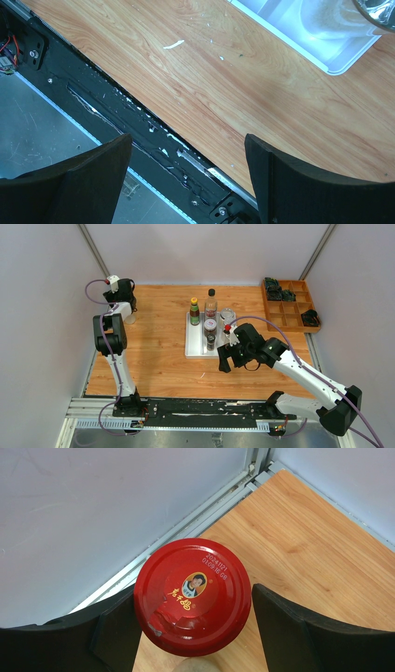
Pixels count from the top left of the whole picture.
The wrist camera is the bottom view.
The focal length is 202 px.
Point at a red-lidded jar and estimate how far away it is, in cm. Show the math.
Position in the image: (193, 602)
Endpoints: (187, 538), (197, 656)
Apparent size = √((197 − 187)² + (656 − 538)²) = 118 px
Actual size ≈ 6.9 cm
Distance from the camera = focal length × actual size ÷ apparent size = 202 × 6.9 ÷ 118 = 11.8 cm
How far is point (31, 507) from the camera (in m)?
0.154
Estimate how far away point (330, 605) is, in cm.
22.9
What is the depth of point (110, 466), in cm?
17.5
